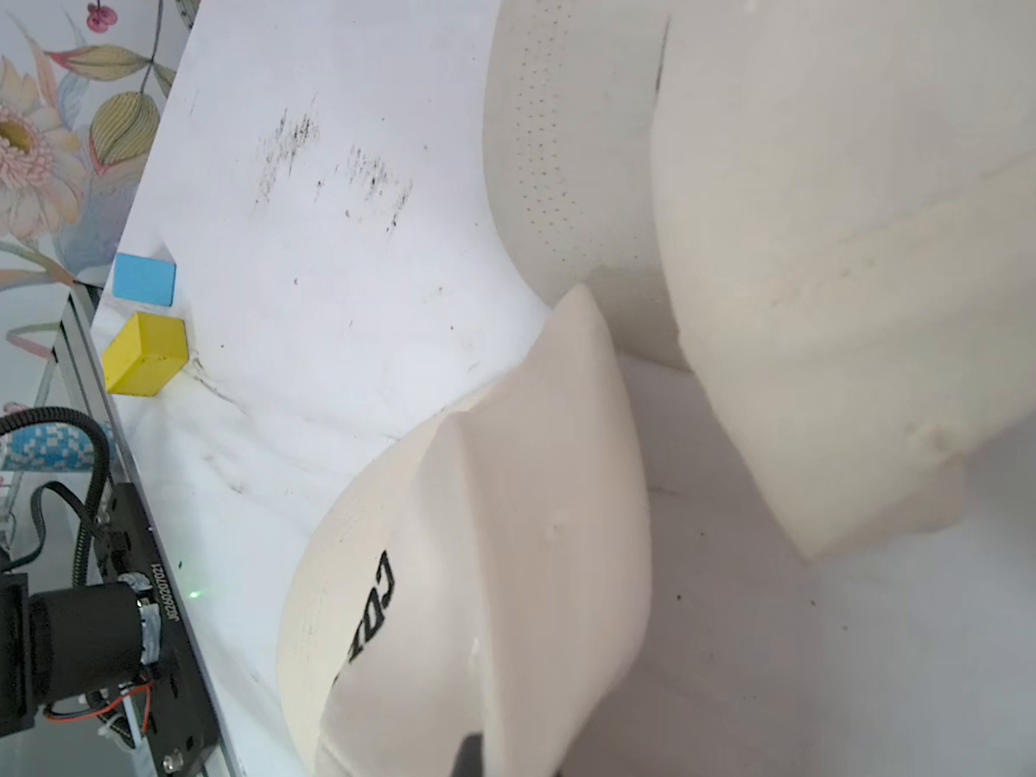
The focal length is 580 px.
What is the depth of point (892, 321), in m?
0.071
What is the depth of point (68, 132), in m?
0.460
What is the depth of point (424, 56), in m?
0.255
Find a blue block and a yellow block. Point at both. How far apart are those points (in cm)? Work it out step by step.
Blue block: pixel (142, 274), depth ≈ 40.0 cm
Yellow block: pixel (148, 353), depth ≈ 36.7 cm
Difference across the image ≈ 6.0 cm
Depth difference = 40.0 - 36.7 = 3.3 cm
Straight-line distance = sqrt(difference across the image^2 + depth difference^2) = sqrt(6.0^2 + 3.3^2) = 6.8 cm
